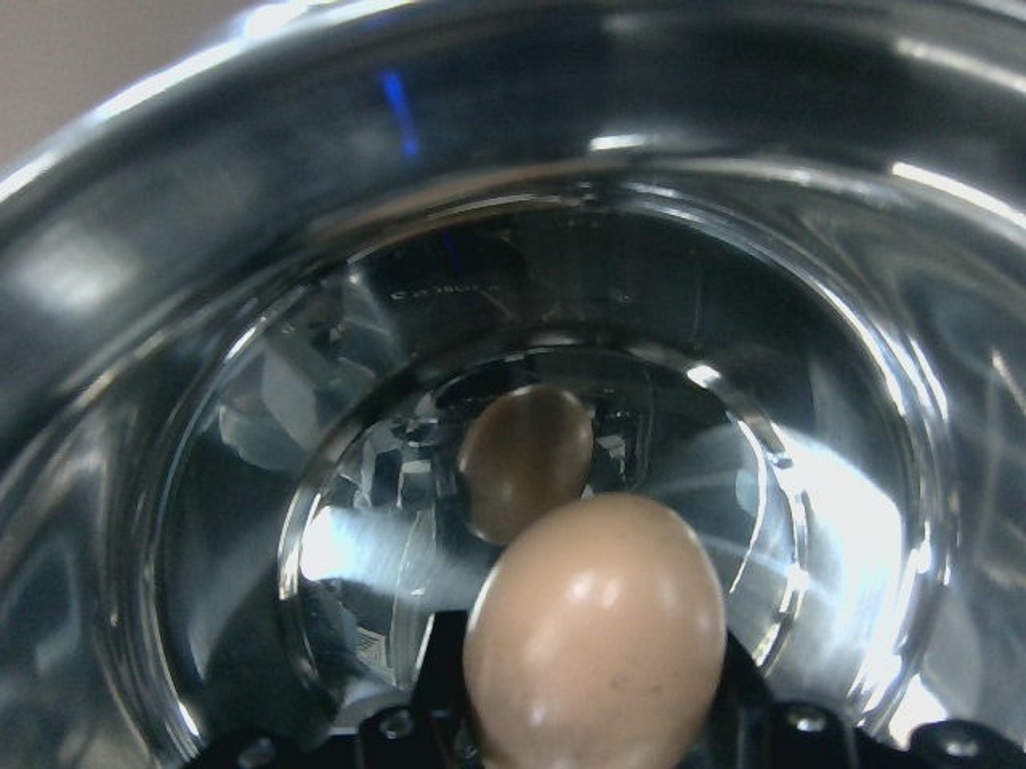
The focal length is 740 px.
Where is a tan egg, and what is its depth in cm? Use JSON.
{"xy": [597, 633], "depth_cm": 11.7}
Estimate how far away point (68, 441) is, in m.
0.10
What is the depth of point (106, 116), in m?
0.07
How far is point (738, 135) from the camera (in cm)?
10.0
